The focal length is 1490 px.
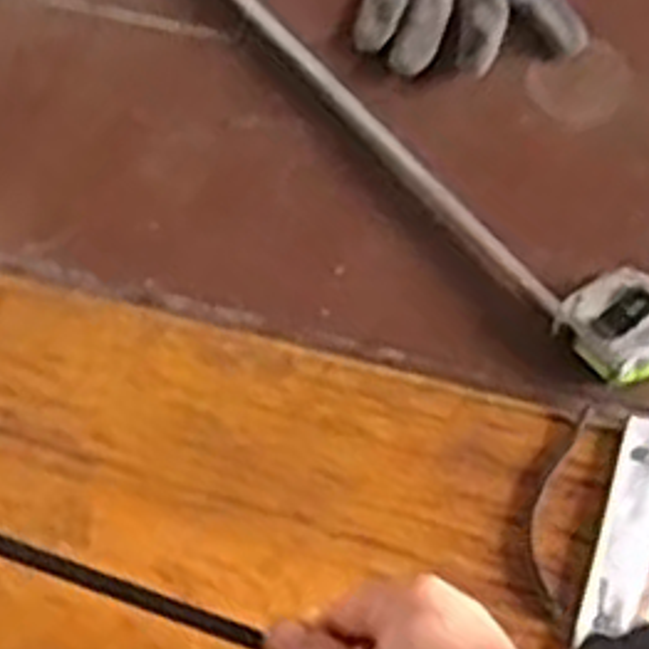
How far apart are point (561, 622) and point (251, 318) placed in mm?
248

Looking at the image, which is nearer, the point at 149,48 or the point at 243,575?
the point at 243,575

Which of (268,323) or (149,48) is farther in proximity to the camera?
(149,48)

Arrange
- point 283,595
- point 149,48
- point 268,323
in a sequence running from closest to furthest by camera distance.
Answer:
point 283,595 → point 268,323 → point 149,48

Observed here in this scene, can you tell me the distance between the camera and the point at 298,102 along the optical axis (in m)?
0.915

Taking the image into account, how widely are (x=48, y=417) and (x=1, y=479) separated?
0.139 feet

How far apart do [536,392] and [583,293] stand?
61 millimetres

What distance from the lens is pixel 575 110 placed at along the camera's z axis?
0.901 metres

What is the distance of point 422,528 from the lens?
776mm

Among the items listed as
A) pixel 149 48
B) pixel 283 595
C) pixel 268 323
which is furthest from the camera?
pixel 149 48

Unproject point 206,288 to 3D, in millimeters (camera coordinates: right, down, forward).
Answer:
(-67, -21, 864)

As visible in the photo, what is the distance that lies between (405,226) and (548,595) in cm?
23.6

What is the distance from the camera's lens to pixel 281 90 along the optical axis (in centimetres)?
92.0

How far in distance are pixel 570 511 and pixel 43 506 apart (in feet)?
0.923

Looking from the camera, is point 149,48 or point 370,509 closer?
point 370,509

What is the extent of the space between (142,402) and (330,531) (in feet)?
0.434

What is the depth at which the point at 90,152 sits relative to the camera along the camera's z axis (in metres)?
0.908

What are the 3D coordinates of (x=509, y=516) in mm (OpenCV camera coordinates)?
(96, 100, 773)

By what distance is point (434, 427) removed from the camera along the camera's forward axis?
801mm

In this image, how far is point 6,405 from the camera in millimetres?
839

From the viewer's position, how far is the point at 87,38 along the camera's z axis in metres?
0.956

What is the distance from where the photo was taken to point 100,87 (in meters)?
0.933

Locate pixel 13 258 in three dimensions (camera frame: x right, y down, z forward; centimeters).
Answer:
(-18.0, -3.8, 88.2)
